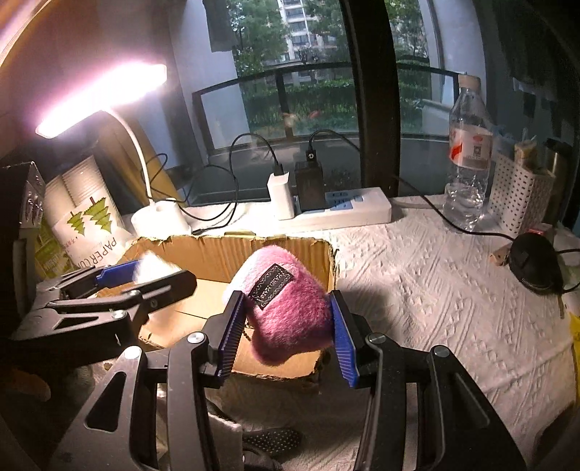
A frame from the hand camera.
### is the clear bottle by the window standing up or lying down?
the bottle is standing upright.

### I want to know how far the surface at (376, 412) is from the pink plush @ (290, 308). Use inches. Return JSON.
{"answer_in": 2.7}

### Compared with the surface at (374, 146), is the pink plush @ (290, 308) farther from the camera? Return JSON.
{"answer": false}

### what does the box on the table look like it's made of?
brown cardboard

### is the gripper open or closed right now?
the gripper looks open, with its two fingers spread apart at the tips.

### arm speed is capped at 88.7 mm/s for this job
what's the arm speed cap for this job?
the arm speed is capped at 88.7 mm/s.

